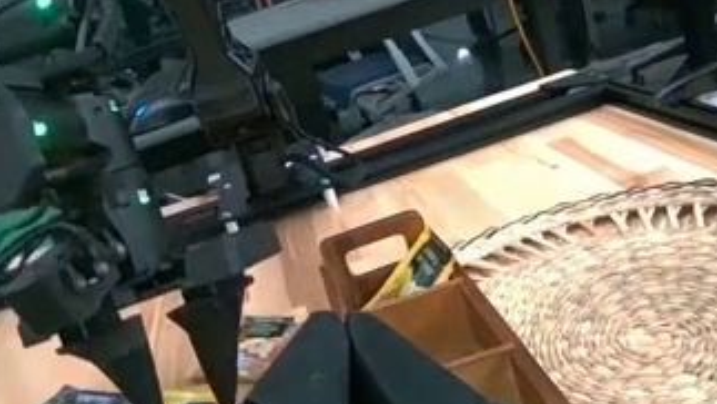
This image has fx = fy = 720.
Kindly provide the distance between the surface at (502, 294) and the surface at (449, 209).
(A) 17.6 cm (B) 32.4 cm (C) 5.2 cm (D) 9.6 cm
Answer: A
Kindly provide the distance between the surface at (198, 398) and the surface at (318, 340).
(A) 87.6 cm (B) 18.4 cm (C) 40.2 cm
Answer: C
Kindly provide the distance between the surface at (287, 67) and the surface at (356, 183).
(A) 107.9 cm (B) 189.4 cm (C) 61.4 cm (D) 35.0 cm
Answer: D
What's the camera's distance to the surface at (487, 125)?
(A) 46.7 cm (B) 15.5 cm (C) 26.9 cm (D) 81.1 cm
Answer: D
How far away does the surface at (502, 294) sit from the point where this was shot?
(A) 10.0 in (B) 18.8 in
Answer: B
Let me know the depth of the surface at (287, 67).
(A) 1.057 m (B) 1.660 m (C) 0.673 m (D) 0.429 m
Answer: A
